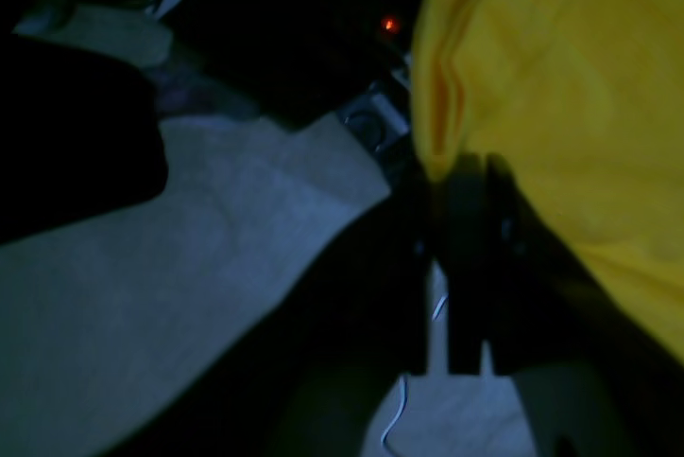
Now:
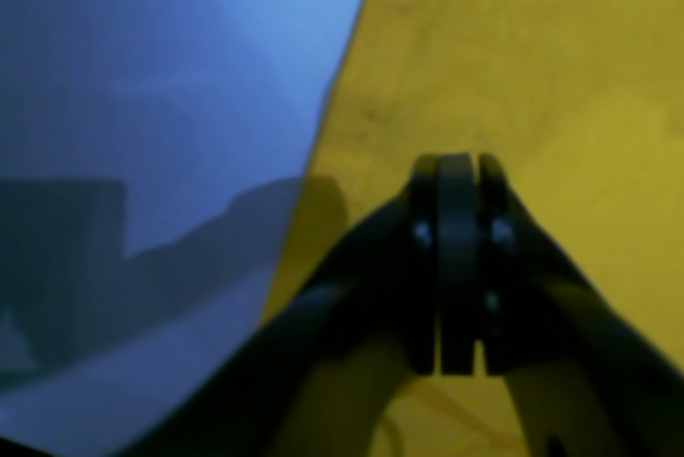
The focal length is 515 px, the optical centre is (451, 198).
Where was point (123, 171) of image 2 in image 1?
out of view
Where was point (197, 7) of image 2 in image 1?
out of view
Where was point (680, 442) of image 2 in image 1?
on the gripper
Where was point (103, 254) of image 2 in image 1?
out of view
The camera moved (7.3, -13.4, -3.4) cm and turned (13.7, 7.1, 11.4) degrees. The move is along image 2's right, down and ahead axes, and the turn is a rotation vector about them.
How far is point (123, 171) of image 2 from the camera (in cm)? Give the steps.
Same point in image 1: out of view, so can't triangulate
Estimated depth ≈ 18.1 cm
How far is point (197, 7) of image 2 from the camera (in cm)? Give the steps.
Same point in image 1: out of view, so can't triangulate
Estimated depth ≈ 17.9 cm
